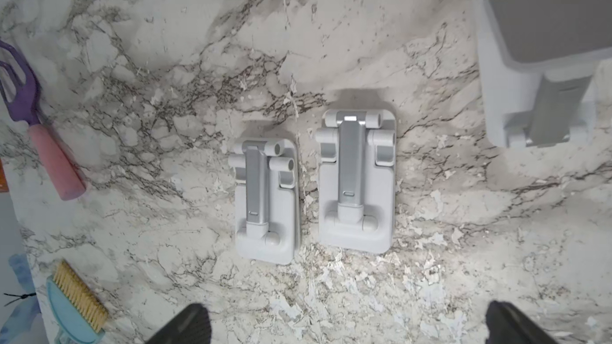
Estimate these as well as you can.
To face the opened stand at 594,6 head-on, the arm should shift in its camera frame up.
Along where the gripper points, the separation between its tips and the opened stand at 594,6 is 3.0 inches.
Taken left-right from the claw, the opened stand at 594,6 is located 4.2 inches to the right.
